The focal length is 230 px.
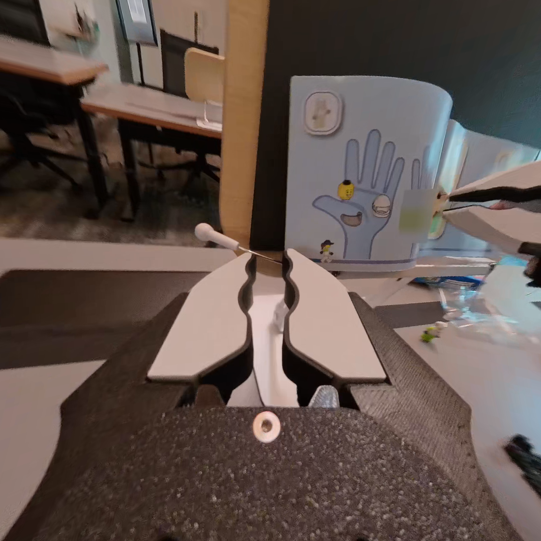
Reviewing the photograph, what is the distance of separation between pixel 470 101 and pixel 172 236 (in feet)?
5.210

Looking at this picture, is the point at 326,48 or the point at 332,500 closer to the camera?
the point at 332,500

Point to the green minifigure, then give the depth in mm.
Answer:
[430, 335], 369 mm

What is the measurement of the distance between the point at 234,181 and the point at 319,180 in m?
0.051

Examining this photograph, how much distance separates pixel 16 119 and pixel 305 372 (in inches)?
80.64

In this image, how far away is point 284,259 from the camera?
0.396 ft

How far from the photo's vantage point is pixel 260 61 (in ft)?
0.395

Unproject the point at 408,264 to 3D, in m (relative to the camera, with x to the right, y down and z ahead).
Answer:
(0.094, -0.004, 0.154)

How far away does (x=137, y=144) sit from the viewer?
8.165ft

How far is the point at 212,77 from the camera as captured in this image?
45.82 inches

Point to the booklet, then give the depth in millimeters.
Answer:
(366, 163), 129 millimeters

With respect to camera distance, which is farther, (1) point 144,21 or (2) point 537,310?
(1) point 144,21

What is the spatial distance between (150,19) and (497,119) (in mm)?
2521

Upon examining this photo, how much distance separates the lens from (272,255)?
157 millimetres

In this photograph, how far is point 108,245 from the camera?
358mm

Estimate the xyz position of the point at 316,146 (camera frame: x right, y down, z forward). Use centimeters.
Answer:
(2.5, -6.8, 12.4)

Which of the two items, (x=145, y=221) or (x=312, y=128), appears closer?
(x=312, y=128)

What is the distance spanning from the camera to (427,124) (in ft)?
0.422

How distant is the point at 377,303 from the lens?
334mm
